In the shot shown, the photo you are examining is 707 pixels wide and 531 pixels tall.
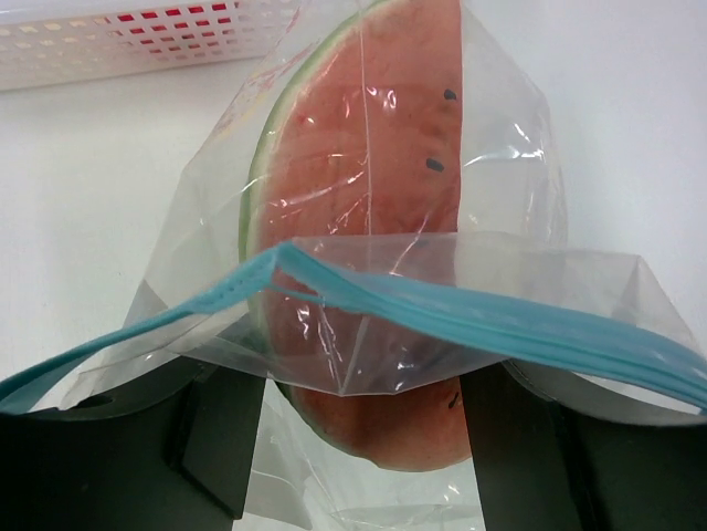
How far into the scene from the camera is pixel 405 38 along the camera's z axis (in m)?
0.113

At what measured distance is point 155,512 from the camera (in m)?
0.072

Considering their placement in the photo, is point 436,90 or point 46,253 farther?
point 46,253

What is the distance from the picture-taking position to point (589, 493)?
0.062 metres

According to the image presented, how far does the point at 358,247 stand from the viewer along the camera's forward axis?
111 mm

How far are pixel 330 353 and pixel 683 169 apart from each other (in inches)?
11.87

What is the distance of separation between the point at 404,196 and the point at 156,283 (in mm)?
184

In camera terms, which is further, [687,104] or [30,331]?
[687,104]

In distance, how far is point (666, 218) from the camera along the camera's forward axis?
0.283 metres

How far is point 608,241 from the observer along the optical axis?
0.276m

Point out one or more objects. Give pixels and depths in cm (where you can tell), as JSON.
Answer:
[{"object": "red watermelon slice", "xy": [365, 166], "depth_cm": 11.0}, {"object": "zip-top bag", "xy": [519, 221]}, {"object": "light blue zip strip", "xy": [497, 326]}]

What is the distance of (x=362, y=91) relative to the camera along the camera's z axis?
109 mm

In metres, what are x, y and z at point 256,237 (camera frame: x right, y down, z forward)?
(-0.025, -0.007, 0.105)

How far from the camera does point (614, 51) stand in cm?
30.0

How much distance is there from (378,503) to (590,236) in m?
0.209

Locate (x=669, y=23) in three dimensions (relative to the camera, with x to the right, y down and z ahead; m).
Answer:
(0.224, -0.174, 0.307)

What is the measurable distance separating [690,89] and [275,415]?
354mm

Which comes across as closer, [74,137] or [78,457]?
[78,457]
